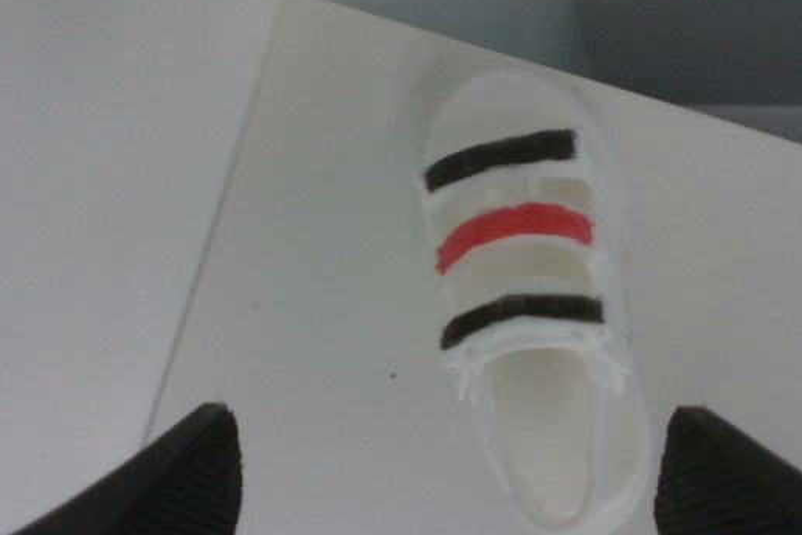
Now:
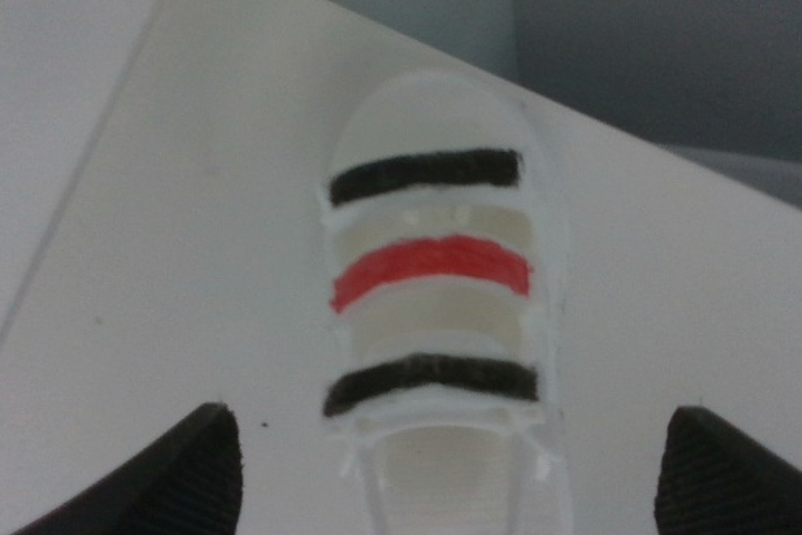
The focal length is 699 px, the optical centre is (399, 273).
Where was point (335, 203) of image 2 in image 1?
[430, 189]
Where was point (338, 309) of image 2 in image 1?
[442, 271]
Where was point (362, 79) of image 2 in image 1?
[441, 86]
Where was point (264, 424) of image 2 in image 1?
[393, 374]
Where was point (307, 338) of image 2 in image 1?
[418, 300]
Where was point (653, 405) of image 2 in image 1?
[708, 324]
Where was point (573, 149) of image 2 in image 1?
[621, 122]
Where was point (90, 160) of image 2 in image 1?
[233, 178]
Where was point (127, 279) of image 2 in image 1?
[273, 268]
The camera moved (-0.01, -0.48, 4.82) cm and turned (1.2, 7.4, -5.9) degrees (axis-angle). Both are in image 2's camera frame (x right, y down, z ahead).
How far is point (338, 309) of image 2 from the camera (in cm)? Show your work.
Same point in image 1: (442, 271)
Lens distortion: small
Without the rotation = (442, 271) rotated by (-1.2, -7.4, 5.9) degrees = (351, 285)
Shift in y = 285 - 309 = -24 px
Pixels from centre = 285 - 273 = 12 px
Depth = (focal length · move down - pixels from centre · move ahead) / shift = (699 · (-0.48) - 12 · 4.82) / (-24) = (-335.52 - 57.84) / (-24) = -393.36 / (-24) = 16.4 cm
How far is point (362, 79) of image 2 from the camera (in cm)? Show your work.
Same point in image 1: (441, 86)
Lens distortion: small
Without the rotation = (441, 86) rotated by (-1.2, -7.4, 5.9) degrees = (369, 102)
Shift in y = 102 - 79 = 23 px
Pixels from centre = 102 - 273 = -171 px
Depth = (focal length · move down - pixels from centre · move ahead) / shift = (699 · (-0.48) - (-171) · 4.82) / 23 = (-335.52 - (-824.22)) / 23 = 488.7 / 23 = 21.2 cm
